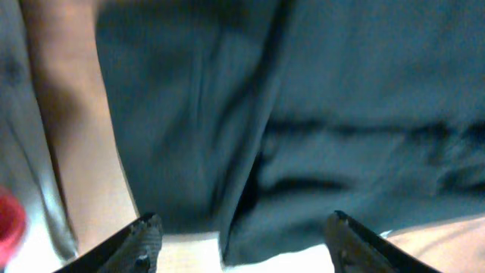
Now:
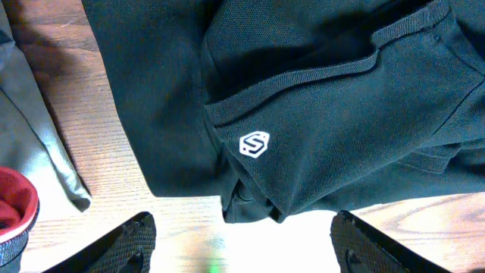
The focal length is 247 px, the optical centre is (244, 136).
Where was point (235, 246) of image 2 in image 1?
out of view
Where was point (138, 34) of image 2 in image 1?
[141, 78]
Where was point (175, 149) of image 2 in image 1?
[171, 188]
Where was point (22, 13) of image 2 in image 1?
[43, 65]
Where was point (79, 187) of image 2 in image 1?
[68, 238]
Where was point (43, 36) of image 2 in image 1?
[57, 83]
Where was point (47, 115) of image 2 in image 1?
[48, 156]
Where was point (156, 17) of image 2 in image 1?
[157, 63]
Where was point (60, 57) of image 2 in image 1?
[69, 101]
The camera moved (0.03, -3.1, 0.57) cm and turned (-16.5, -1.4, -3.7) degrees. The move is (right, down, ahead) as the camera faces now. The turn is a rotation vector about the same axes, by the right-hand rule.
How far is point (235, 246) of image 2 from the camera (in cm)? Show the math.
In image 1: out of view, so can't triangulate
Depth ≈ 29.7 cm
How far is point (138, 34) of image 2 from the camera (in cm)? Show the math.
In image 1: (141, 78)
Lens distortion: small
Corrected for the turn = (141, 78) rotated by (16.5, 1.4, 3.7) degrees = (143, -11)
Shift in y = -11 − 34 = -45 px
Pixels from centre = -11 − 136 = -147 px
Depth = (focal length × move down − pixels from centre × move ahead) ÷ shift = (247 × (-3.1) − (-147) × 0.57) ÷ (-45) = (-765.7 − (-83.79)) ÷ (-45) = -681.91 ÷ (-45) = 15.2 cm
